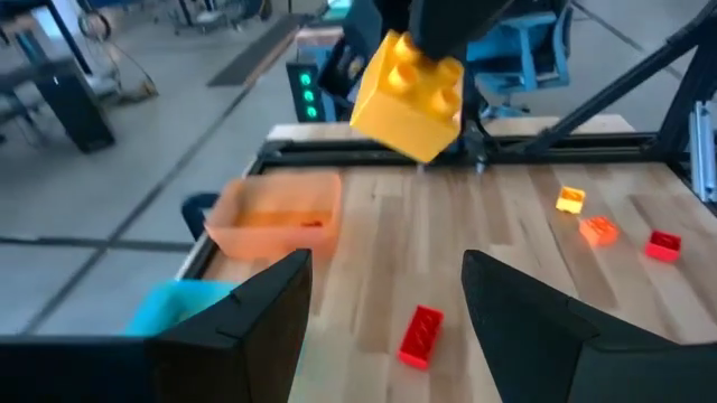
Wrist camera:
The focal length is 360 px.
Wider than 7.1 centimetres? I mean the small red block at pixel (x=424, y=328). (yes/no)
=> no
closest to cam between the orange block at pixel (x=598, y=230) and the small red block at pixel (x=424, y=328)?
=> the small red block
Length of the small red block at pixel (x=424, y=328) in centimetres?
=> 7 centimetres
